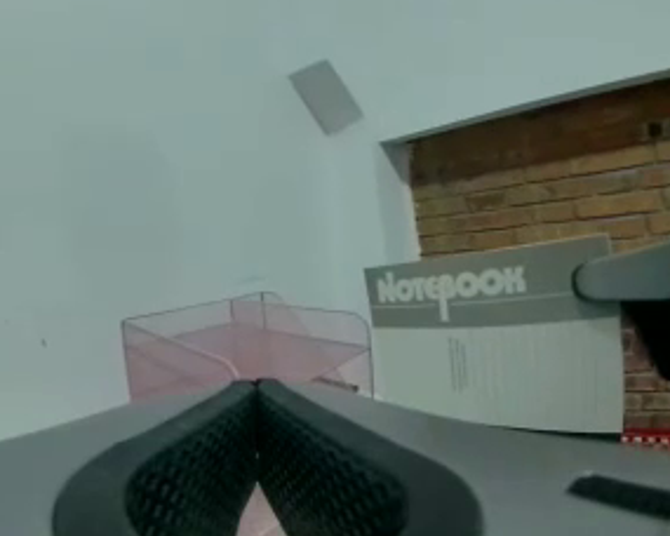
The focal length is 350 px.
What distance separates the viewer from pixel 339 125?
1.009 metres

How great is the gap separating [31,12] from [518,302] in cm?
77.7

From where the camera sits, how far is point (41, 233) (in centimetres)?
41.9

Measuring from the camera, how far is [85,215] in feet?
1.564

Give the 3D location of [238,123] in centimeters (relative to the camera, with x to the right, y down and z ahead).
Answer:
(-21.7, -33.7, 75.6)

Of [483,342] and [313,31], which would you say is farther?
[313,31]

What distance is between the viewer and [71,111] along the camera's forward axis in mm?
444

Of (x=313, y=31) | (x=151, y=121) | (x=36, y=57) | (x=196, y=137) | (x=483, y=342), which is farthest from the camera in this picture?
(x=313, y=31)

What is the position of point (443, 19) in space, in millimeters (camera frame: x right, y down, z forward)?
(322, -654, 831)

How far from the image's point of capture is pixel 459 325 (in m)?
0.273

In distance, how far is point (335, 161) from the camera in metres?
1.030

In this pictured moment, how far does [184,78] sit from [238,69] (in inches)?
6.92

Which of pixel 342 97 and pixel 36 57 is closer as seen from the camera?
pixel 36 57

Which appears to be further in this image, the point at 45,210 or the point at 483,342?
the point at 45,210

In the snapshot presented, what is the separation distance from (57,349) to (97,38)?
558mm

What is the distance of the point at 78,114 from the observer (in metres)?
0.455

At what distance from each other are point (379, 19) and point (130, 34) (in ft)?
2.376

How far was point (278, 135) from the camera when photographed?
86.9 centimetres

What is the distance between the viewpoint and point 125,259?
0.538 m

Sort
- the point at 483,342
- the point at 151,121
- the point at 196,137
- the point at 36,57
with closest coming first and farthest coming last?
the point at 483,342
the point at 36,57
the point at 151,121
the point at 196,137

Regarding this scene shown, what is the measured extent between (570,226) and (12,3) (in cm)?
132.1

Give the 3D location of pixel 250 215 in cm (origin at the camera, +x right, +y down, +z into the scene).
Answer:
(-19.0, -11.9, 78.2)

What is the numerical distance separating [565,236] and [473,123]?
401 mm
